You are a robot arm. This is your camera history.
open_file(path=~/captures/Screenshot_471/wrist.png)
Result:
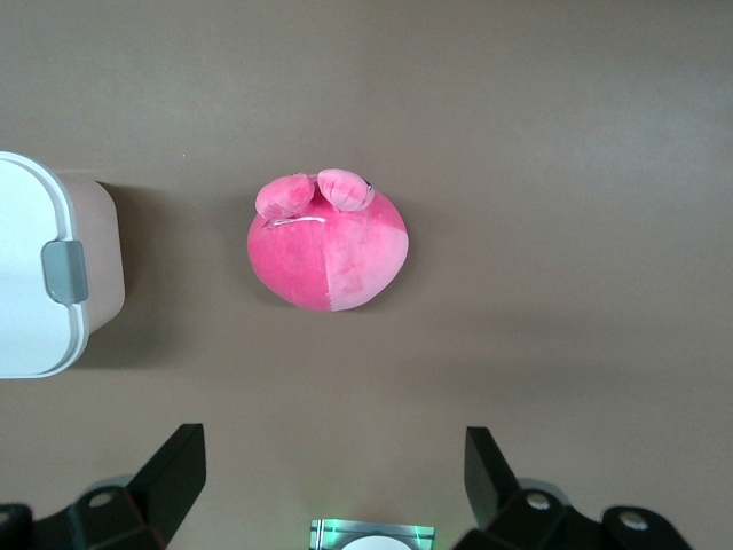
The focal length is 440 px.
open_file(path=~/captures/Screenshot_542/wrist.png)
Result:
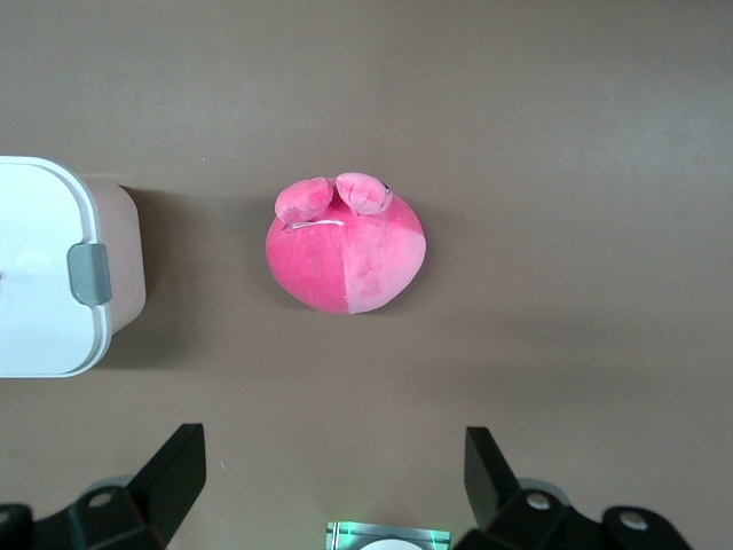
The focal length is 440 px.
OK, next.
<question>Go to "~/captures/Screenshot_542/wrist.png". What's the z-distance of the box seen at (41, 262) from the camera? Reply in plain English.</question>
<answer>From the lens, the box seen at (41, 262) is about 44.8 cm away.</answer>
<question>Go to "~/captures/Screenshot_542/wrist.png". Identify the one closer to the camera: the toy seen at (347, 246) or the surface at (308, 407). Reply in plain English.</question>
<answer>Of the toy seen at (347, 246) and the surface at (308, 407), the camera is closer to the toy seen at (347, 246).</answer>
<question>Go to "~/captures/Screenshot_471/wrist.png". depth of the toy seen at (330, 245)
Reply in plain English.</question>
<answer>Measured from the camera, the toy seen at (330, 245) is 46.0 cm away.</answer>
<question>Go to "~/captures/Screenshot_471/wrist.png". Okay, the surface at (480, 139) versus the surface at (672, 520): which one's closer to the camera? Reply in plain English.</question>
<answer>Of the surface at (480, 139) and the surface at (672, 520), the one in front from the camera's view is the surface at (480, 139).</answer>
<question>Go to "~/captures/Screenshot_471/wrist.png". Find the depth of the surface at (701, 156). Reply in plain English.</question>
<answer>The z-distance from the camera to the surface at (701, 156) is 57.9 cm.</answer>
